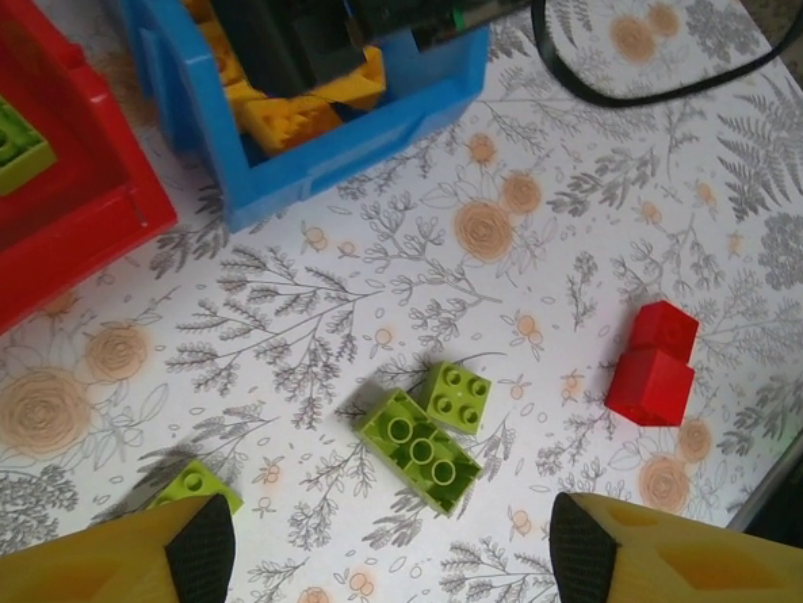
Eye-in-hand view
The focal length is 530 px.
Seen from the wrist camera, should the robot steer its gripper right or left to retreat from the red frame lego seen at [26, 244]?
Right.
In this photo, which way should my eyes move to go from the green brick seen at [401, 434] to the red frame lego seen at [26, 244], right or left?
Left.
